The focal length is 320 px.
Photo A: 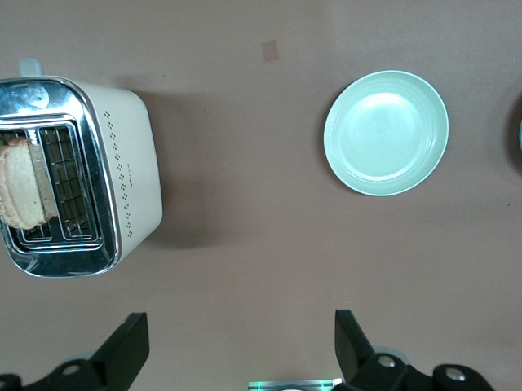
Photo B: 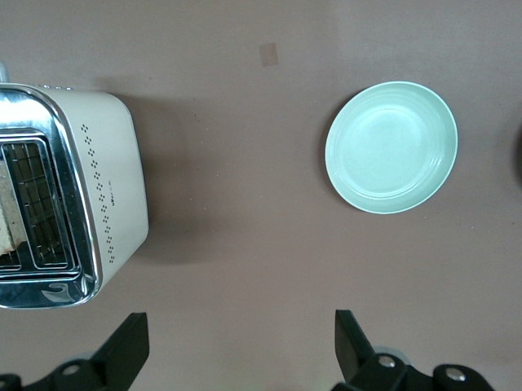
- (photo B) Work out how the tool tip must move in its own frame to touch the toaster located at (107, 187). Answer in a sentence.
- Your fingertips get to the toaster located at (107, 187) if you move the hand 6.9 inches to the left, 2.2 inches up and 8.5 inches forward.
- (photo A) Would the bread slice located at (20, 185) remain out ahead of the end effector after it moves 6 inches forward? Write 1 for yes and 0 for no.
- 1
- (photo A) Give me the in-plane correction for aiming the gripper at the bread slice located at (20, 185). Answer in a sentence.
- Along its own axes, the gripper should go toward the bread slice located at (20, 185) by 10.3 inches to the left and 2.4 inches up.
